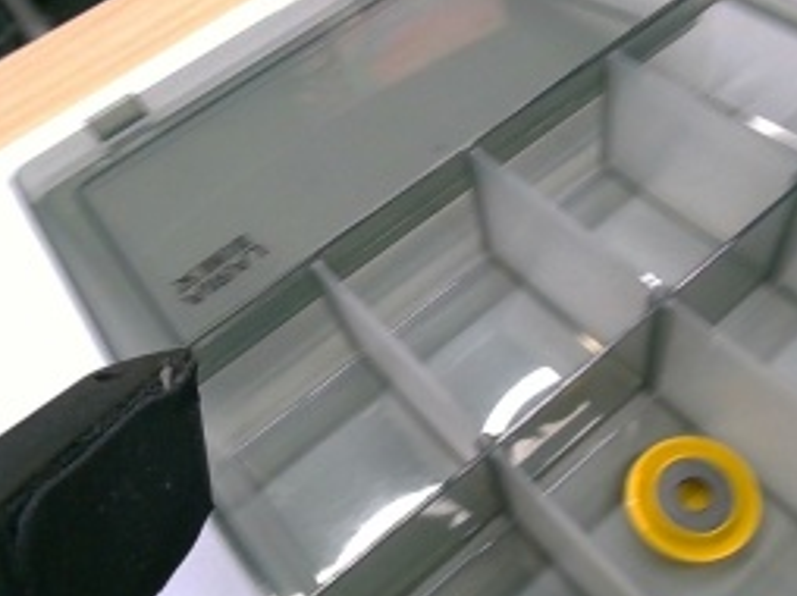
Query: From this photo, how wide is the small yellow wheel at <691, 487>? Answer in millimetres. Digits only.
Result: 30
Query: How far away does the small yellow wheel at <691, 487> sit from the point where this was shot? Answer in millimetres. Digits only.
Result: 159
